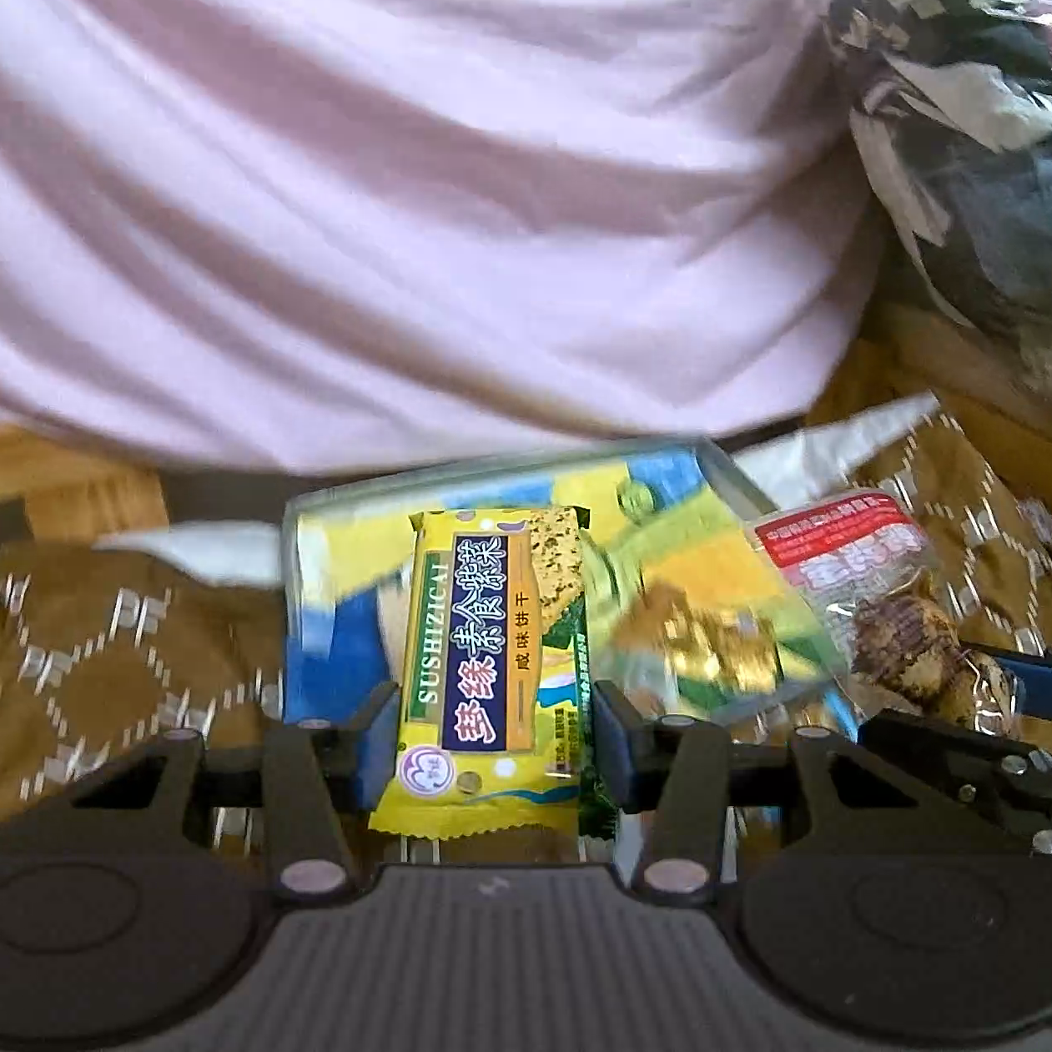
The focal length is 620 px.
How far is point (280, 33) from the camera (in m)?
0.274
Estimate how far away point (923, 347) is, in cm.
52.1
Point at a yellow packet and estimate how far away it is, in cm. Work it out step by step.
Pixel: (497, 639)
Endpoints: (406, 664), (588, 681)
Size in pixels = sqrt((588 - 406)^2 + (681 - 664)^2) = 183 px
Physical size ≈ 4.7 cm
Depth = focal length * physical size / size in pixels = 620 * 4.7 / 183 = 15.9 cm
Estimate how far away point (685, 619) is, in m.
0.379
